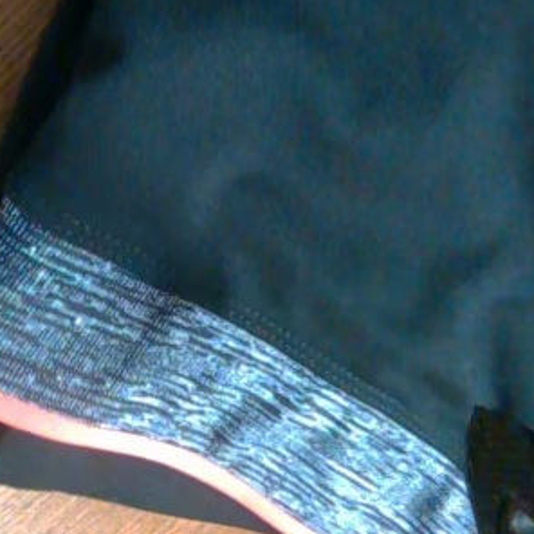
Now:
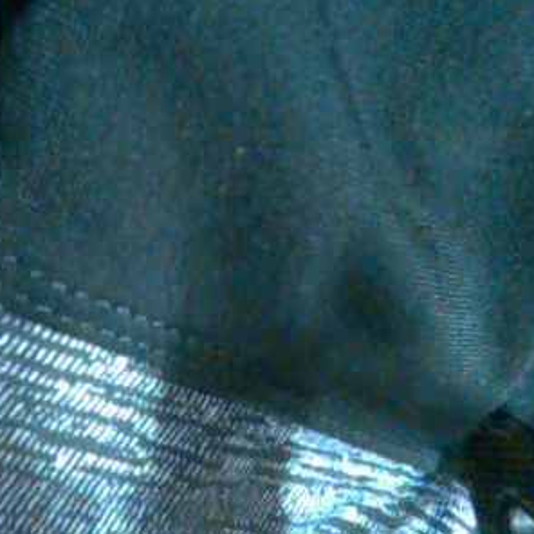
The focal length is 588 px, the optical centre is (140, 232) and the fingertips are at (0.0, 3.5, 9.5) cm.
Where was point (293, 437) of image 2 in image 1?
[213, 323]
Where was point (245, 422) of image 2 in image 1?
[181, 308]
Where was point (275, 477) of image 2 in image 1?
[204, 348]
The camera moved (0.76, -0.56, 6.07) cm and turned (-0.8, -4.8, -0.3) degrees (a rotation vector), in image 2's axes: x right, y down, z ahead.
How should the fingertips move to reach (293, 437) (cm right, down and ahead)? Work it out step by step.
Match in image 1: (213, 323)
Lens distortion: small
Corrected for the turn = (213, 323) rotated by (0.8, 4.8, 0.3) degrees = (263, 316)
Disparity in y = 316 − 437 = -121 px
Pixels from centre = 316 − 232 = 84 px
Depth = (focal length × move down − pixels from centre × move ahead) ÷ disparity = (588 × (-0.56) − 84 × 6.07) ÷ (-121) = (-329.28 − 509.88) ÷ (-121) = -839.16 ÷ (-121) = 6.9 cm
Right of the camera = (x − centre x) × depth ÷ focal length = (293 − 140) × 6.9 ÷ 588 = 1.8 cm
Down from the camera = (y − centre y) × depth ÷ focal length = (437 − 232) × 6.9 ÷ 588 = 2.4 cm
Offset = (right, down, depth) − fingertips = (1.8, 2.4, 6.9) − (0.0, 3.5, 9.5) = (1.8, -1.1, -2.6) cm
Between the fingers? no
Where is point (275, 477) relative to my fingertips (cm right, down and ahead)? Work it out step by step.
Match in image 1: (204, 348)
Lens distortion: small
Corrected for the turn = (204, 348) rotated by (0.8, 4.8, 0.3) degrees = (254, 341)
Disparity in y = 341 − 477 = -136 px
Pixels from centre = 341 − 232 = 109 px
Depth = (focal length × move down − pixels from centre × move ahead) ÷ disparity = (588 × (-0.56) − 109 × 6.07) ÷ (-136) = (-329.28 − 661.63) ÷ (-136) = -990.91 ÷ (-136) = 7.3 cm
Right of the camera = (x − centre x) × depth ÷ focal length = (275 − 140) × 7.3 ÷ 588 = 1.7 cm
Down from the camera = (y − centre y) × depth ÷ focal length = (477 − 232) × 7.3 ÷ 588 = 3.0 cm
Offset = (right, down, depth) − fingertips = (1.7, 3.0, 7.3) − (0.0, 3.5, 9.5) = (1.7, -0.5, -2.2) cm
Between the fingers? maybe
